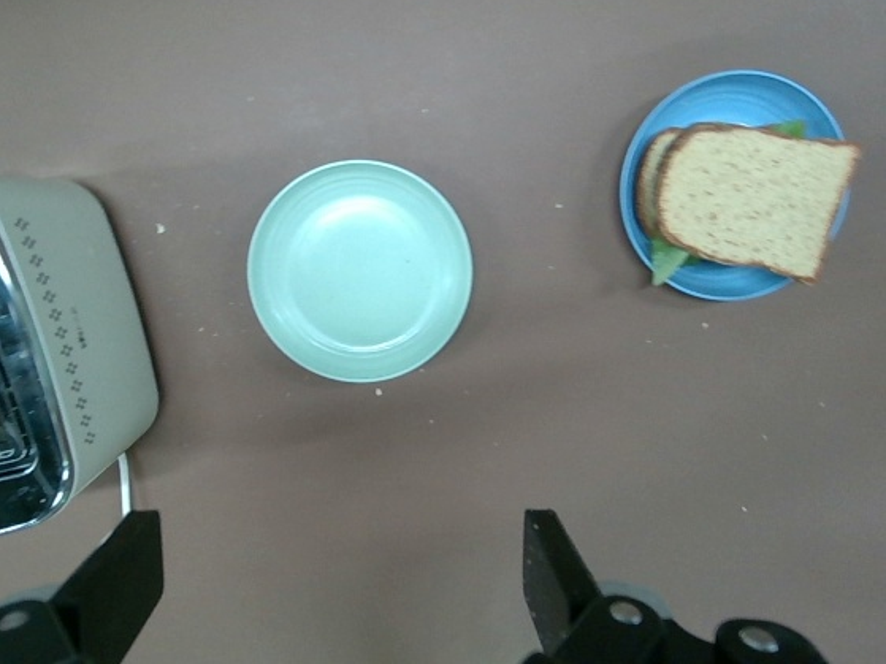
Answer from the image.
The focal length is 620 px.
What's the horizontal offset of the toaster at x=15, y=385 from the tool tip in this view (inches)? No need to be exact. Approximately 9 in to the left.
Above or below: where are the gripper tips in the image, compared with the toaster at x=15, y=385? In the image, the gripper tips are below the toaster at x=15, y=385.
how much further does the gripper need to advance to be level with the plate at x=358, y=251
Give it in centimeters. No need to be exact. 40 cm forward.
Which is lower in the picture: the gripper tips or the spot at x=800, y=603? The spot at x=800, y=603 is lower in the picture.
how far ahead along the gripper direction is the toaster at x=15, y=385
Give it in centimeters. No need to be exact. 24 cm forward.
